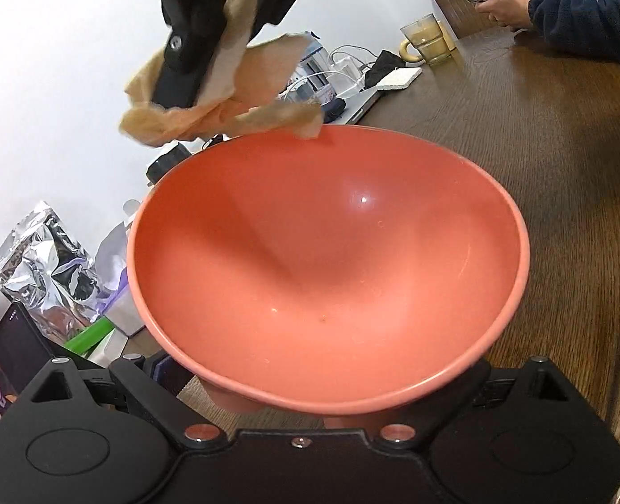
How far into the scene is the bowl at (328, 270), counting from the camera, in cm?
The depth is 16.5 cm.
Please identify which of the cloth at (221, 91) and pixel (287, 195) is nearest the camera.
That's the cloth at (221, 91).
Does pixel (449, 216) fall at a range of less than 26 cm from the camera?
yes
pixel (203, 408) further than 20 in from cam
no
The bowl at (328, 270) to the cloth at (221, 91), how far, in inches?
It comes to 3.8 in.
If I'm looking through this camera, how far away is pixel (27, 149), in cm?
Pixel (27, 149) sits about 50.7 cm away.
